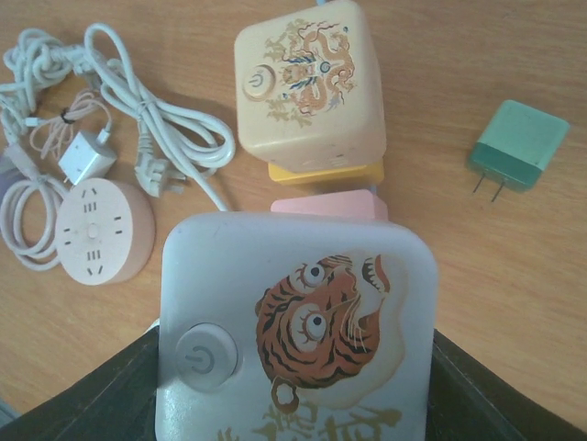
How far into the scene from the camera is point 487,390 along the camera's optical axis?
6.3 cm

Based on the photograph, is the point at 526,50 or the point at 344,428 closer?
the point at 344,428

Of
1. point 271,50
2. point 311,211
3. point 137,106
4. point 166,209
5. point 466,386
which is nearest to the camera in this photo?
point 466,386

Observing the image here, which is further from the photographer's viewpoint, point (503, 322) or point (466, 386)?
point (503, 322)

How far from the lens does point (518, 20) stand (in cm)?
24.3

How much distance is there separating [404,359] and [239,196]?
255 mm

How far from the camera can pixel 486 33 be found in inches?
9.82

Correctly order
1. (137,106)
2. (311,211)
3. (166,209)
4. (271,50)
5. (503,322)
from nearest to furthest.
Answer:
(271,50), (311,211), (503,322), (137,106), (166,209)

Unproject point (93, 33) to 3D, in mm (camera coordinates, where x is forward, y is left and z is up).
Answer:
(308, 171, 159)

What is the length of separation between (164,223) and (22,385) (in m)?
0.261

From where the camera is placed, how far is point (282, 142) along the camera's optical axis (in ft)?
0.471

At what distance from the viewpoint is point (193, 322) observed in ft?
0.242

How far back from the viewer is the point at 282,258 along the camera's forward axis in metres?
0.072

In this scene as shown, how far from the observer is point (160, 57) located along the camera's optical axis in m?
0.354

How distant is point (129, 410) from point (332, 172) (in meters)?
0.151

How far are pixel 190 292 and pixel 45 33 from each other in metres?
0.440

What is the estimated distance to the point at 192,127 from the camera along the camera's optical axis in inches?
12.49

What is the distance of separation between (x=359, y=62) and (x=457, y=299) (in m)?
0.183

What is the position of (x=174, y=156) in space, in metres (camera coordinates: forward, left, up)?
(0.308, 0.099, 0.052)

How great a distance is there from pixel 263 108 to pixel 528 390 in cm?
24.0

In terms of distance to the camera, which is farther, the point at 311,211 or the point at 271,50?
the point at 311,211

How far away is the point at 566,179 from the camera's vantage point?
0.228 m

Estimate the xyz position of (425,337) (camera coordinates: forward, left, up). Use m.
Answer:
(0.072, -0.027, -0.024)
